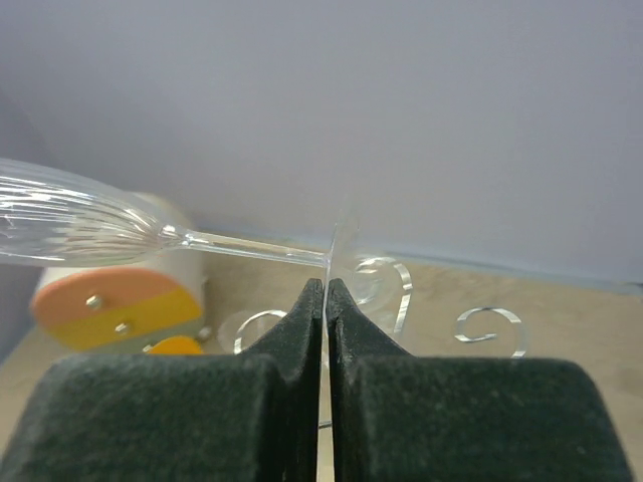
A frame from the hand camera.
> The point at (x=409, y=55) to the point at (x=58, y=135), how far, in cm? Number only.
73.8
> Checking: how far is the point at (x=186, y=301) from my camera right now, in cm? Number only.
60.6
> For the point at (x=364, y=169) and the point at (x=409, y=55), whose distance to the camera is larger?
point at (x=364, y=169)
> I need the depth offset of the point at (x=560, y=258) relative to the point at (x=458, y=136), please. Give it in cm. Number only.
12.0
